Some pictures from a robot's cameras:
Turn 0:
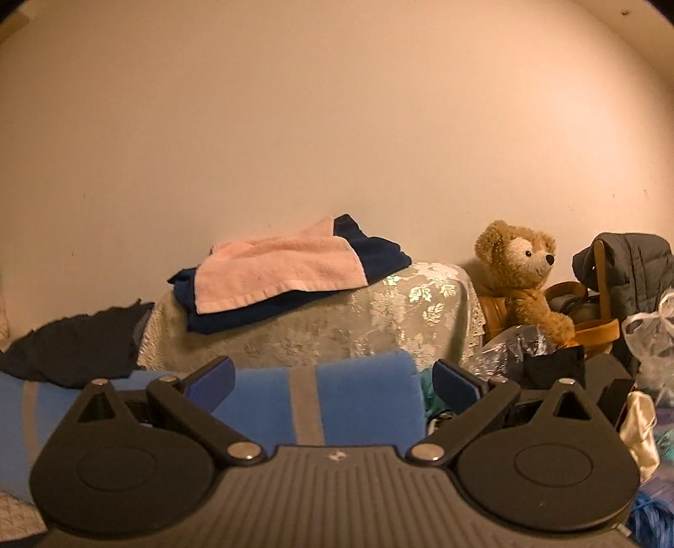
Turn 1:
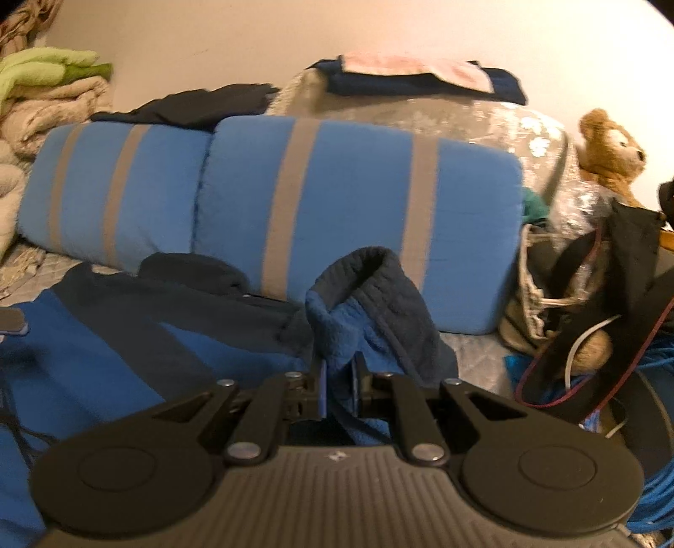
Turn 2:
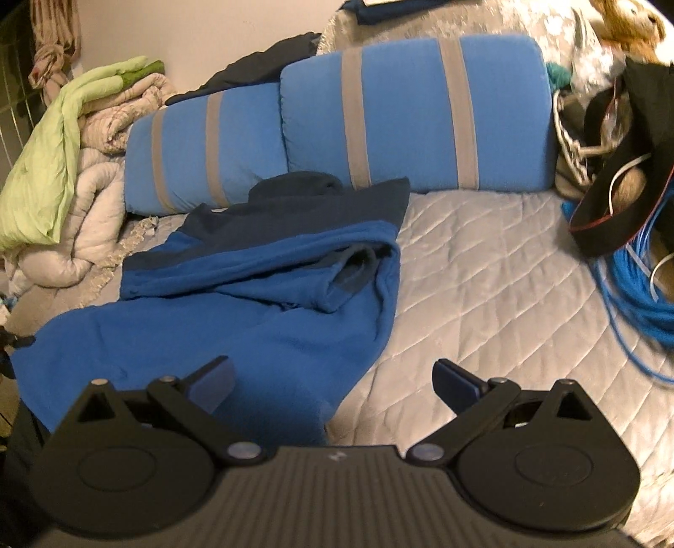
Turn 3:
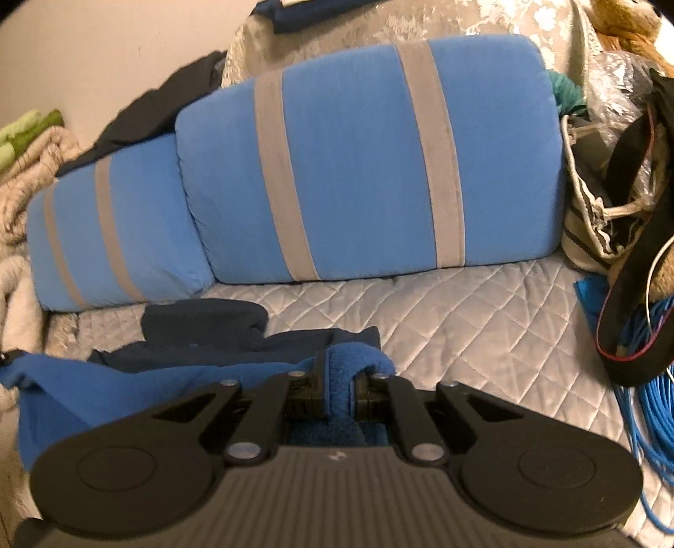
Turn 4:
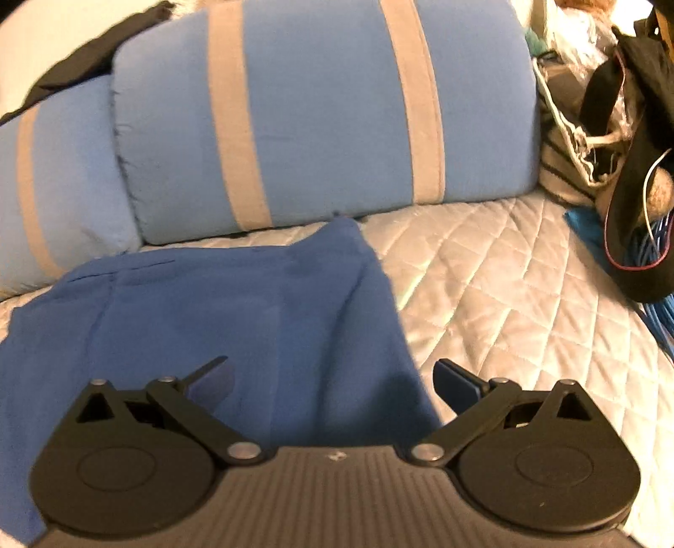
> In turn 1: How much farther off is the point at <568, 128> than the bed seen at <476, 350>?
0.160 m
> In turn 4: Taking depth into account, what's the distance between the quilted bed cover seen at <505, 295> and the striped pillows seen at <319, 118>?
0.259 m
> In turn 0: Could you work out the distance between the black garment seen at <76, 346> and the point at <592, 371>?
1.011 m
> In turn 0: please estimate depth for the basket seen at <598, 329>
0.521 m
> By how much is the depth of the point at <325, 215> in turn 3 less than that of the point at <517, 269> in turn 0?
0.218 m
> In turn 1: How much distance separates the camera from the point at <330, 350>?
0.125 m
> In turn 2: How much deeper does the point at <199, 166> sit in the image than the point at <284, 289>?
0.329 m
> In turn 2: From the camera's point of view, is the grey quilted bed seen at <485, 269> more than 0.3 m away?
yep
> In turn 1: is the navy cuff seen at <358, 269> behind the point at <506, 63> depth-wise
nope
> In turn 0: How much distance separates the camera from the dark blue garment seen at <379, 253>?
0.568 m
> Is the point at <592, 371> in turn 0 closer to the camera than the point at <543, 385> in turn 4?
nope
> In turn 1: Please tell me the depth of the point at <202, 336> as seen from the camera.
0.410 m
